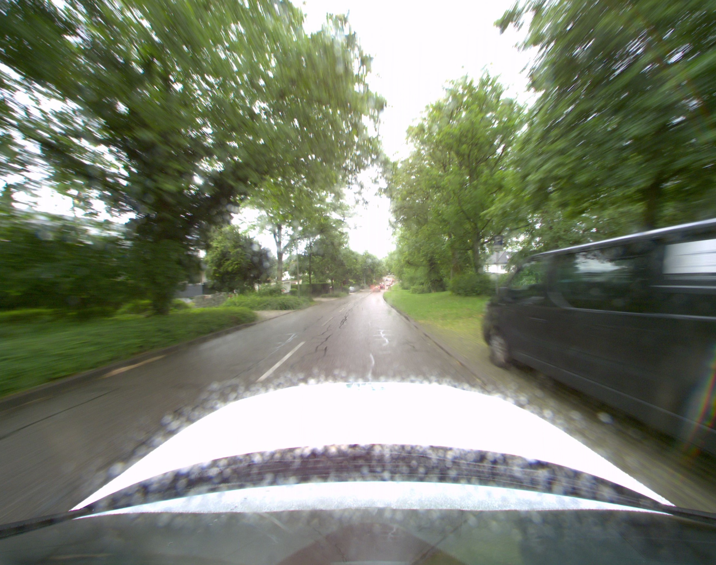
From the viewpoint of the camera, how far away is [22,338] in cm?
524

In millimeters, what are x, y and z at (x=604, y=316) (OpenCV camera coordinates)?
(2323, 335, 2580)

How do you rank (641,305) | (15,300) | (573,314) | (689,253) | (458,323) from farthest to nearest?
(15,300), (458,323), (573,314), (641,305), (689,253)

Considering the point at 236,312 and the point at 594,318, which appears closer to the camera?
the point at 594,318

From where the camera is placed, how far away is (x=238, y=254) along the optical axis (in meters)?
25.4

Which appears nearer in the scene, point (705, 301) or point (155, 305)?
point (705, 301)

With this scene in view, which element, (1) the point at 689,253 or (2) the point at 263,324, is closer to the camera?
(1) the point at 689,253

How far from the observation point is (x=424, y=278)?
42296 mm

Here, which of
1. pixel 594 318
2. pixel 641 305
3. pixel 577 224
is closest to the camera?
pixel 641 305

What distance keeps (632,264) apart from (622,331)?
1.92 feet

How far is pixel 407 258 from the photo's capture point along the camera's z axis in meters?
40.5

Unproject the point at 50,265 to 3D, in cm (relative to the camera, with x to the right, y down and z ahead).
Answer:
(-995, -49, 853)

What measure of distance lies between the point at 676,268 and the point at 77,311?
12955 mm

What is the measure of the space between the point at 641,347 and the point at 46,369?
8.11m

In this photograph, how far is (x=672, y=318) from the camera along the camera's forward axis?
2.01 meters

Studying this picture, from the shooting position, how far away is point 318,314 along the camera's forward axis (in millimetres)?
15000

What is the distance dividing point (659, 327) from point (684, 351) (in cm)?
22

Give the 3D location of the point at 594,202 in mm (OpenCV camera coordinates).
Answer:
(8301, -2777, 9599)

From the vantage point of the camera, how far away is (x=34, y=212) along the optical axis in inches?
370

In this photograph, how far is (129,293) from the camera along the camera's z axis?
8.43 m

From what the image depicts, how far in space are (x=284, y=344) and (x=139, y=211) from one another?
26.7 feet

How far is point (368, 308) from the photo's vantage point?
59.6 ft

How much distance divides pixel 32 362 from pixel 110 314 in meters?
6.17
